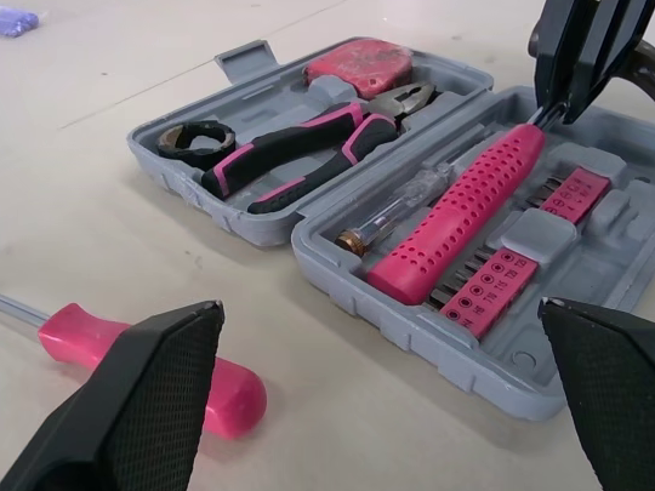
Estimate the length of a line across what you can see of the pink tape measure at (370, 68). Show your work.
Real span ≈ 6.3 cm
Edge pixels: (322, 56), (408, 78)
Apparent span = √((408 - 322)² + (78 - 56)²) = 89 px
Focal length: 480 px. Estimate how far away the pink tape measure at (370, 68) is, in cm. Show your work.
Distance from the camera = focal length · real span / apparent span = 480 · 6.3 / 89 = 34.0 cm
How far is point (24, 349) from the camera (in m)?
0.184
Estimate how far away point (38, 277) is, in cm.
21.1
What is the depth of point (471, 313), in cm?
17.0
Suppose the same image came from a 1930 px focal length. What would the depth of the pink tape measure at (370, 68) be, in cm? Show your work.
Distance from the camera = focal length · real span / apparent span = 1930 · 6.3 / 89 = 136.6 cm
